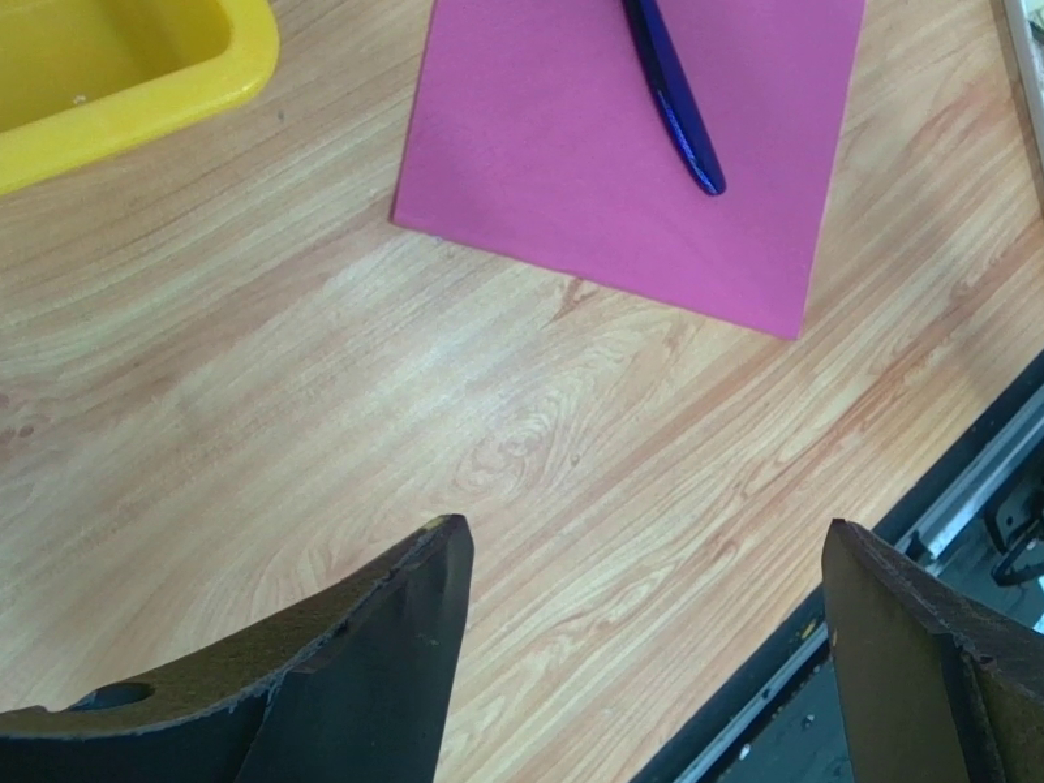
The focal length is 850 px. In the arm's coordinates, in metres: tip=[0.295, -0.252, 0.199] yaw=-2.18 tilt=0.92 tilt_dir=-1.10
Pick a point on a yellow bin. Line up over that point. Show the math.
Yellow bin: pixel (4, 65)
Going straight down, the gripper lands at: (374, 437)
Offset right in the image ≈ -0.104 m
Offset up in the image ≈ 0.112 m
Image right, in the arm's axes = (cos(yaw), sin(yaw)) = (cos(-2.18), sin(-2.18)) = (-0.572, -0.820)
Image up, in the arm's axes = (-sin(yaw), cos(yaw)) = (0.820, -0.572)
Move = offset right × image right + offset up × image up = -0.104 × (-0.572, -0.820) + 0.112 × (0.820, -0.572) = (0.151, 0.021) m
Goal = tip + move = (0.295, -0.252) + (0.151, 0.021) = (0.446, -0.231) m
Distance to move = √(0.151² + 0.021²) = 0.152 m
Lined up to begin with (within 0.02 m)? 0.152 ≥ 0.02, so no
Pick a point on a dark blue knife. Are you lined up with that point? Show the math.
Dark blue knife: pixel (670, 91)
Going straight down, the gripper lands at: (374, 437)
Offset right in the image ≈ 0.121 m
Offset up in the image ≈ 0.139 m
Image right, in the arm's axes = (cos(yaw), sin(yaw)) = (cos(-2.18), sin(-2.18)) = (-0.572, -0.820)
Image up, in the arm's axes = (-sin(yaw), cos(yaw)) = (0.820, -0.572)
Move = offset right × image right + offset up × image up = 0.121 × (-0.572, -0.820) + 0.139 × (0.820, -0.572) = (0.045, -0.179) m
Goal = tip + move = (0.295, -0.252) + (0.045, -0.179) = (0.340, -0.431) m
Distance to move = √(0.045² + (-0.179)²) = 0.185 m
Lined up (within 0.02 m)? 0.185 ≥ 0.02, so no
